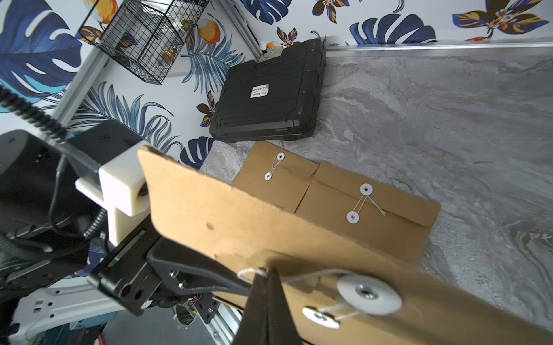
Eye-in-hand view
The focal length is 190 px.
[request] how far ahead of the gripper tips is the white disc seen at [325, 320] along its axis
[reply] About 1.0cm.
[request] Estimate how far the white disc seen at [325, 320] sits to the left or right of the gripper tips.
[reply] 3.7cm right.
[request] Give the up/down error between the gripper's forward axis and the white disc seen at [325, 320], measured in the wrist camera view.
[reply] 5.2cm down.
